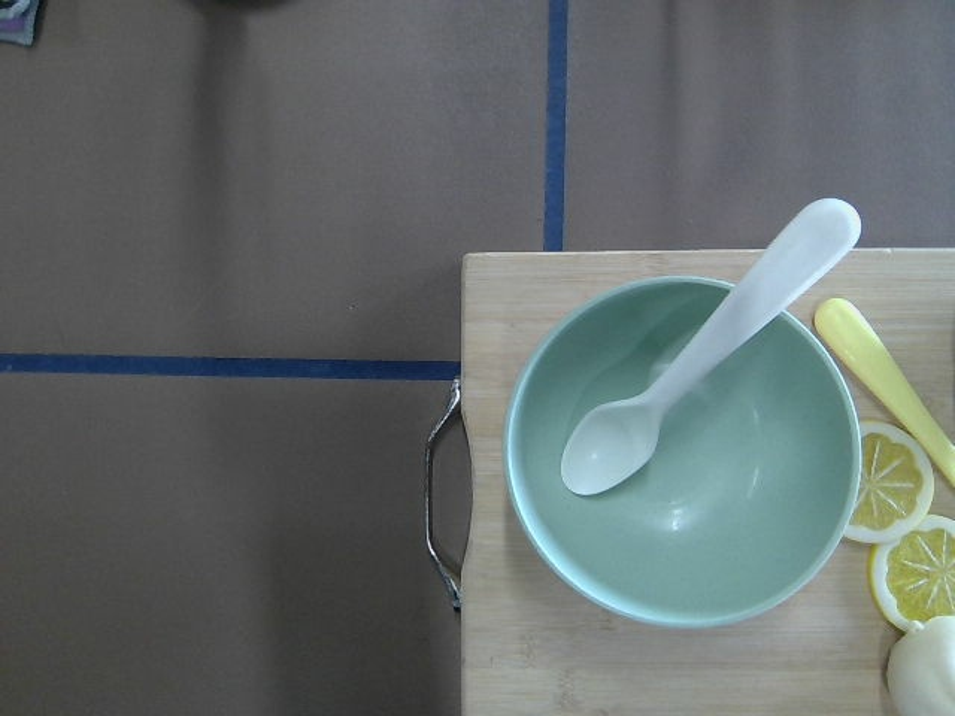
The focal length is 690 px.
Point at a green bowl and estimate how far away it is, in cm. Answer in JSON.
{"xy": [737, 510], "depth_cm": 30.0}
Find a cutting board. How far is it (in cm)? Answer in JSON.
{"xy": [545, 652], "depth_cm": 33.7}
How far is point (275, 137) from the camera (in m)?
0.368
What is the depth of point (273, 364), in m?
0.364
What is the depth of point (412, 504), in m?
0.358
